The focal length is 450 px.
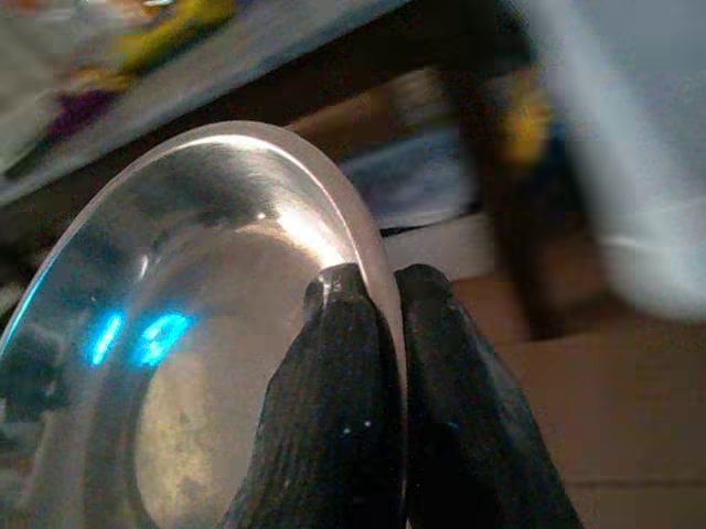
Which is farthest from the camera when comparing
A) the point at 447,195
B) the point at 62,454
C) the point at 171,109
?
the point at 447,195

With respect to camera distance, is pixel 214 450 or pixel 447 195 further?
pixel 447 195

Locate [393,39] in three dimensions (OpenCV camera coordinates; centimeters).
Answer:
(3.9, -22.3, 44.9)

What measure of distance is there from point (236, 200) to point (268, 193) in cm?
1.8

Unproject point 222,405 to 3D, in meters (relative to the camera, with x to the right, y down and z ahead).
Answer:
(-0.040, 0.044, 0.135)

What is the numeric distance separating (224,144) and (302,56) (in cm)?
38.6

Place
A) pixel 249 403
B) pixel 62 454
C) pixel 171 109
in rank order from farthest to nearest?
pixel 171 109 → pixel 62 454 → pixel 249 403

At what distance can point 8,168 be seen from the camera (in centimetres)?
76.8

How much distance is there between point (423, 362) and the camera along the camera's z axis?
0.065 m

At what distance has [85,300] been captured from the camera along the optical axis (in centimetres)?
18.0

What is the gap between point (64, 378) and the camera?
0.582 feet

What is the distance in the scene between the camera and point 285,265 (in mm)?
136

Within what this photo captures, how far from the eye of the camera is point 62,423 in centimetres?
17.2

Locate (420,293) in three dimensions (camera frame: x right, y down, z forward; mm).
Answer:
(12, 6, 77)

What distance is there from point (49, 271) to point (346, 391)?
0.166m

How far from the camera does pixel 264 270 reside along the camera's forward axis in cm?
14.2

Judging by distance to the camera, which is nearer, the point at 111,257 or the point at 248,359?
the point at 248,359

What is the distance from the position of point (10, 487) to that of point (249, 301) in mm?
116

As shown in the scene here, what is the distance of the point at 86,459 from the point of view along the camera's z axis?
0.165 metres

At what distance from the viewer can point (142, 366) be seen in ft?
0.563

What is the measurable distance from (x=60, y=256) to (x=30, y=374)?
0.159ft

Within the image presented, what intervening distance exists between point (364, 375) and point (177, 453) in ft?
0.358

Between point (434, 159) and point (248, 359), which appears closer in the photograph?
point (248, 359)
